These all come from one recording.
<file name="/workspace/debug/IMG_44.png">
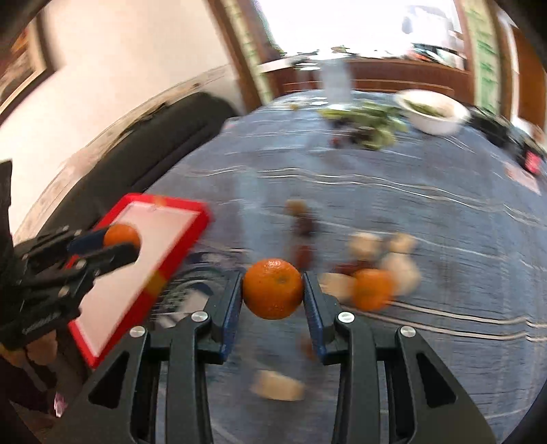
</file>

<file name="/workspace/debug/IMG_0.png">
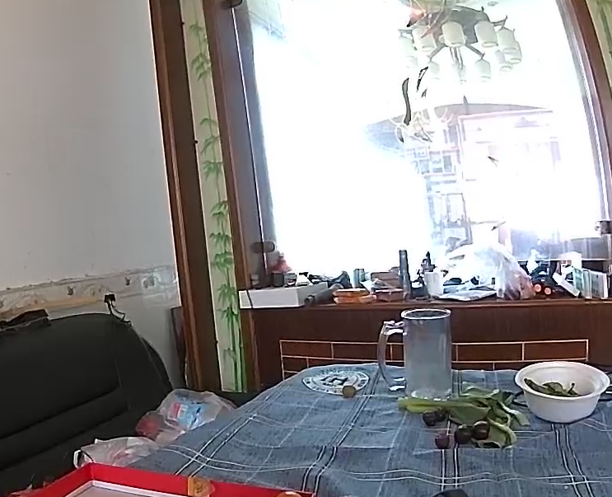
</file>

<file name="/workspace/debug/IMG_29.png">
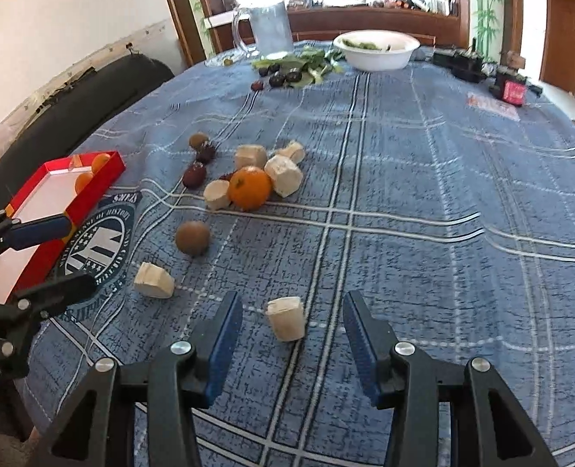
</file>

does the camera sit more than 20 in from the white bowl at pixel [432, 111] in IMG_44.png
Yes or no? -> no
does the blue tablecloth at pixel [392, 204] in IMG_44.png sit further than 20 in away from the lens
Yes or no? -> no
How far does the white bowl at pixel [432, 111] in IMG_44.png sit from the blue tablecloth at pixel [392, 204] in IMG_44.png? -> 10.4 in
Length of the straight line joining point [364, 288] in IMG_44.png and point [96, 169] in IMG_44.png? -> 46.9 in
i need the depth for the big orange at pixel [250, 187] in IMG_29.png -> 7.4 in
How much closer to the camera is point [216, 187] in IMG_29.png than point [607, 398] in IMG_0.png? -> 18.7 in
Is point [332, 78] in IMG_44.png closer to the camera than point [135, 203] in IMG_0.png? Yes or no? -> yes
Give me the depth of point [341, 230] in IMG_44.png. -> 8.2 in
